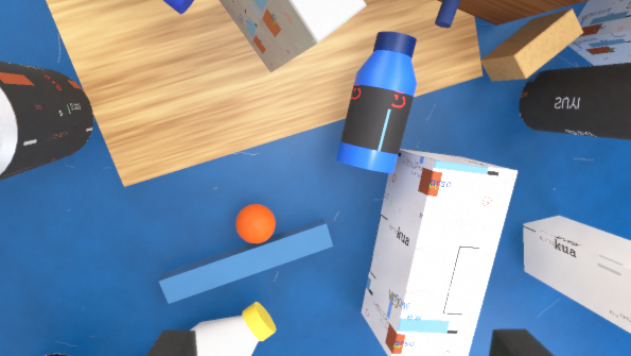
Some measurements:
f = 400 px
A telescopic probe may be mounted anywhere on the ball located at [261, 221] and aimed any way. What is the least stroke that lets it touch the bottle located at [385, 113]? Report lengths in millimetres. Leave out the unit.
68

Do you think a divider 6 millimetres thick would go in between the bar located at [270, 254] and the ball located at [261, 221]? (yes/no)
no

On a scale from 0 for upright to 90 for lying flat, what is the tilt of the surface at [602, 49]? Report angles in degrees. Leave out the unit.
0

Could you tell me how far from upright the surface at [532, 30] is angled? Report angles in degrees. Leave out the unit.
0

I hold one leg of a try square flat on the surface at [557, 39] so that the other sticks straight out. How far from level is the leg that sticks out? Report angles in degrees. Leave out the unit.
90

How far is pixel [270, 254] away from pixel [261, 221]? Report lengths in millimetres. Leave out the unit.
39

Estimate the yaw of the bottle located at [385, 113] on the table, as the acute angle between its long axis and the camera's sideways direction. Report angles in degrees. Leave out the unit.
77

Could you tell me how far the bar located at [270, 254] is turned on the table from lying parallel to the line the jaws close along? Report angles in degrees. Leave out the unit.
16

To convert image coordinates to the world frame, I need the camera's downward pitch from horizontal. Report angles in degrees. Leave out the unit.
74

